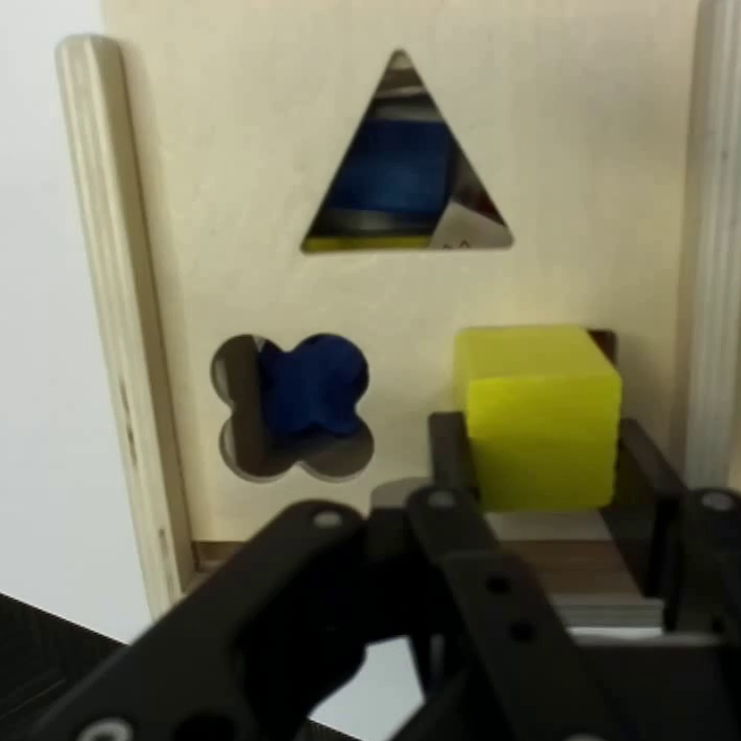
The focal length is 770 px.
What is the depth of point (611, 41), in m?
0.157
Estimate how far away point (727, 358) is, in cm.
16.5
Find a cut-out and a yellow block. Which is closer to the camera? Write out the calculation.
Cut-out: at (406, 197), depth ~ 25.4 cm
Yellow block: at (536, 376), depth ~ 15.5 cm
Depths: 15.5 < 25.4
Closer: yellow block
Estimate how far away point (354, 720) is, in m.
0.375
